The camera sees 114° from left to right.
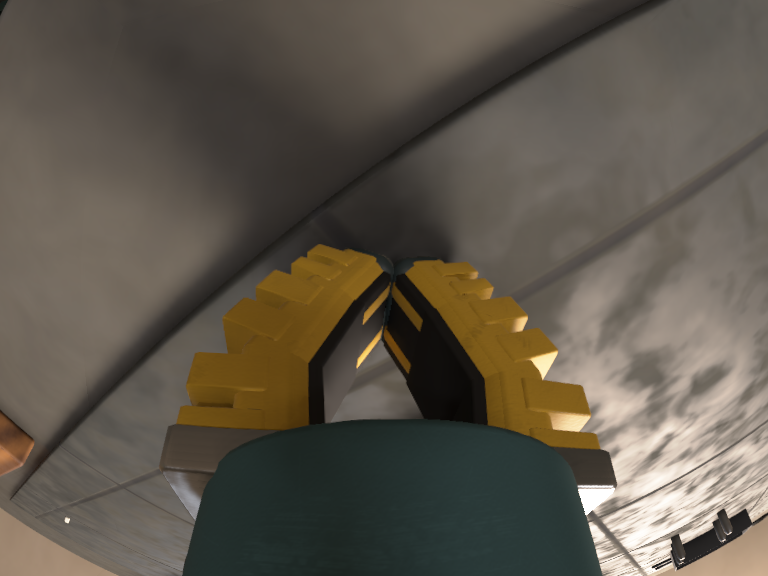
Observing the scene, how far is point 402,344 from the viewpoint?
113 mm

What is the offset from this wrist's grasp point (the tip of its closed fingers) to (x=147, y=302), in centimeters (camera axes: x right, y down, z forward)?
(-9.8, -0.1, 2.0)

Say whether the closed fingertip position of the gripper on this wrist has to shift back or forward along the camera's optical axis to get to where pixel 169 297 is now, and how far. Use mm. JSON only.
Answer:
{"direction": "forward", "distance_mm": 18}

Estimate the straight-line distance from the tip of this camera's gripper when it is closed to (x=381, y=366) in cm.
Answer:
3.8

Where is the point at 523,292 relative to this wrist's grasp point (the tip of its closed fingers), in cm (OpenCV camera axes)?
(4.7, -0.6, 1.0)

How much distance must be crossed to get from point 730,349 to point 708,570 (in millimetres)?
2375

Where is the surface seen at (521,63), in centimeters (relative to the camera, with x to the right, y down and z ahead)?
(3.8, -6.3, 9.0)

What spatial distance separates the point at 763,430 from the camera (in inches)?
8.83

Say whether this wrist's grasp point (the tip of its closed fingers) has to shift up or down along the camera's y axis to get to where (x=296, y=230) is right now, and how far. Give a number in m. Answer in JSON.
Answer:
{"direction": "up", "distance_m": 0.025}

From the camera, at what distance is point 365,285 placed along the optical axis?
4.01 inches

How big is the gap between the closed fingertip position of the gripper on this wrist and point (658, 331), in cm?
12.4

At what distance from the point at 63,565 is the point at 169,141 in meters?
2.173

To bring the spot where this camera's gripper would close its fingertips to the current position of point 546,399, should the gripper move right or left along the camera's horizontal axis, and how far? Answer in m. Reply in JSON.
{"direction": "right", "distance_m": 0.033}

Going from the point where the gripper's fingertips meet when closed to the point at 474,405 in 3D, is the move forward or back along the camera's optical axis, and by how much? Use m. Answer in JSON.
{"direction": "back", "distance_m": 0.044}

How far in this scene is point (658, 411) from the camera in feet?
0.583

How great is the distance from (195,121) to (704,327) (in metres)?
0.226

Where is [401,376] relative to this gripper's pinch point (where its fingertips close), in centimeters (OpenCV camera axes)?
(0.6, 2.8, 3.3)

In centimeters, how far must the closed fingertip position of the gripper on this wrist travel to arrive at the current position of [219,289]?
6.1

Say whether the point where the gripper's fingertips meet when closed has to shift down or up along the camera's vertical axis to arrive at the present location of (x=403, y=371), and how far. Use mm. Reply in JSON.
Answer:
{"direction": "down", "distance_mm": 18}

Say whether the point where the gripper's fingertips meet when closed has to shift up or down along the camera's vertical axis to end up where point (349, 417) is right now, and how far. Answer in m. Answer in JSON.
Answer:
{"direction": "down", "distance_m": 0.051}
